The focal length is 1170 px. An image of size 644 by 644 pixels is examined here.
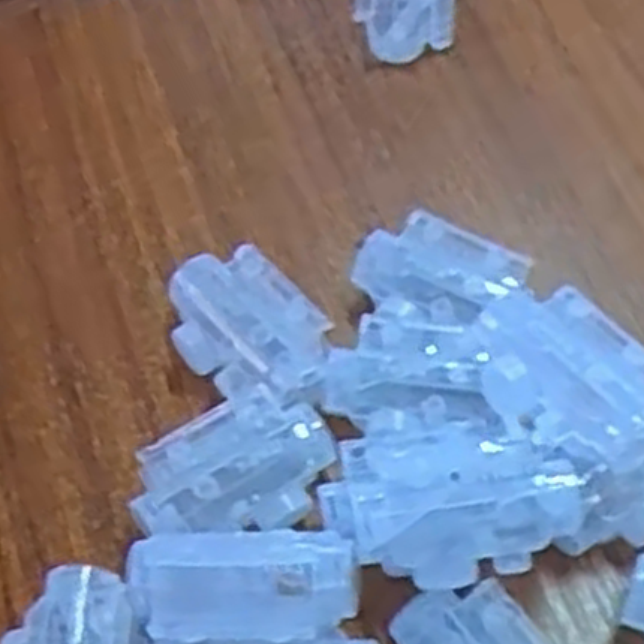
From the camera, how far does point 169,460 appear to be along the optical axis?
0.39m

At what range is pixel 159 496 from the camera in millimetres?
386

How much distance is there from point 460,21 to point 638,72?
0.09 meters

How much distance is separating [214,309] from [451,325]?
0.09 m

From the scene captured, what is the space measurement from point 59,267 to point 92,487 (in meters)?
0.10

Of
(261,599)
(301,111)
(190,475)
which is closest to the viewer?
(261,599)

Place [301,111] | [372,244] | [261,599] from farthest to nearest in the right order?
[301,111] → [372,244] → [261,599]

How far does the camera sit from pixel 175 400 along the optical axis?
0.44 m

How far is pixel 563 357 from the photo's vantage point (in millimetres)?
375

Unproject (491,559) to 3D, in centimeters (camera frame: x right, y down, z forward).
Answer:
(5.4, 7.5, 36.4)

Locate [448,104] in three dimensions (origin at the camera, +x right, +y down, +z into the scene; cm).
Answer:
(5.4, -9.3, 51.2)

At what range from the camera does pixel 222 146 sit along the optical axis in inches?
19.76

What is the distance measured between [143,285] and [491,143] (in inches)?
6.21

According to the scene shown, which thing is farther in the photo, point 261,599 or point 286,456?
point 286,456

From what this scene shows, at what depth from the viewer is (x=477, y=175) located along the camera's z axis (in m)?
0.49

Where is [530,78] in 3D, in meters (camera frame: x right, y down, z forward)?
(0.090, -0.104, 0.515)

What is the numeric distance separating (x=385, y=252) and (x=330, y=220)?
0.05m

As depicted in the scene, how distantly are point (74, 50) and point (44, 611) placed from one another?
27.8 cm

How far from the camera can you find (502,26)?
1.789ft

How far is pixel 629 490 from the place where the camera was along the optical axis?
378 mm

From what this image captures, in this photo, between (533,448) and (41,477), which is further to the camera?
(41,477)

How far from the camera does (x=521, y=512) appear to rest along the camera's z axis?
0.36 meters

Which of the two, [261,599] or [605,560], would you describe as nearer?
[261,599]
